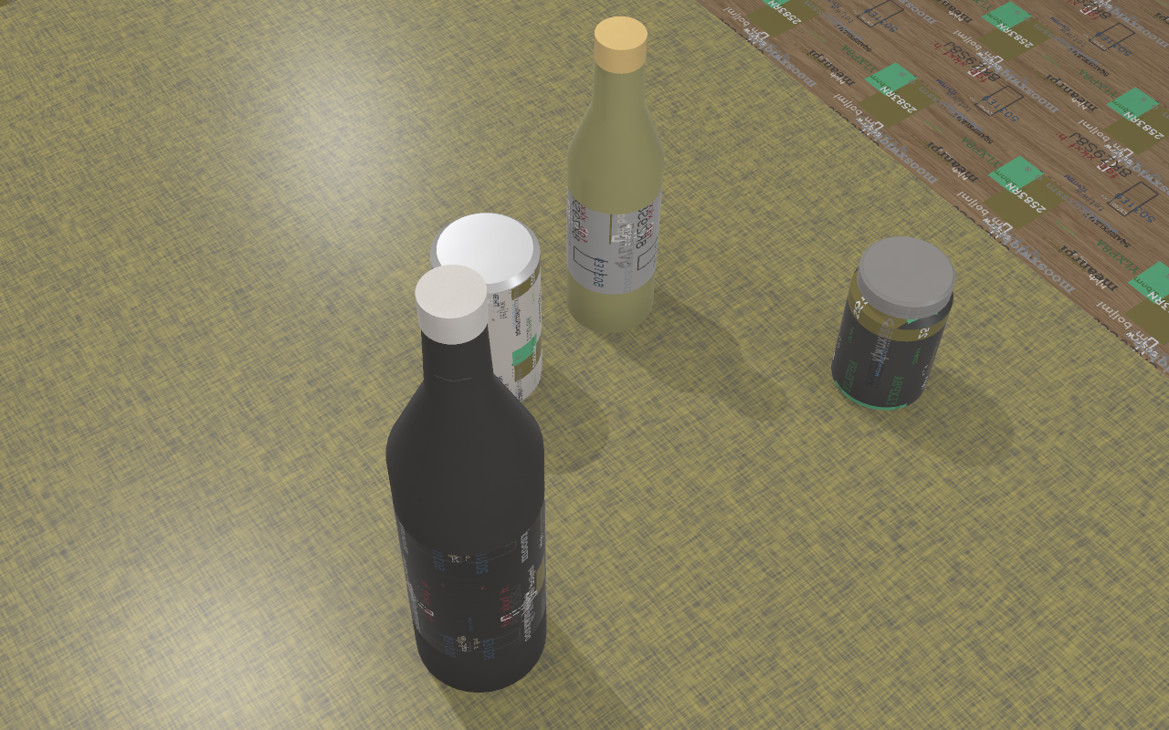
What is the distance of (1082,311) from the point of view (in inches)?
39.38

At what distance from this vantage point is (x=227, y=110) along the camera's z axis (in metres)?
1.11

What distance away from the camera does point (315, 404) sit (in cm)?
94.1

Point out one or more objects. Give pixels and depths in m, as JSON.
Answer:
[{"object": "bottle", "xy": [614, 188], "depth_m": 0.874}]

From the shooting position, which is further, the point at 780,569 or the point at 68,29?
the point at 68,29

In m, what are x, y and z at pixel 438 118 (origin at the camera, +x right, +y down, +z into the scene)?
(-0.112, -0.190, 1.113)

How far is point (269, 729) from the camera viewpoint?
80.2cm

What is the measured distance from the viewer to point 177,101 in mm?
1121

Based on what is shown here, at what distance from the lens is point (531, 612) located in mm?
777

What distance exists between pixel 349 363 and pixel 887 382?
0.35m

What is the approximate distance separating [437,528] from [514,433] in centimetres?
6.1

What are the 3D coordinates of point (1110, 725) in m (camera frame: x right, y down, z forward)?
(0.295, 0.203, 0.810)

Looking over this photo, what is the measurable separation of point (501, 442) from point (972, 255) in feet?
1.64

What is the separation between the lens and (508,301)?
2.811ft

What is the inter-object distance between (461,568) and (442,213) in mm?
403

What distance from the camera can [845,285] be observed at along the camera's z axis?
1012 millimetres

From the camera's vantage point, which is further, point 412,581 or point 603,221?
point 603,221

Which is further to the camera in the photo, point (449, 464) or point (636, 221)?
point (636, 221)
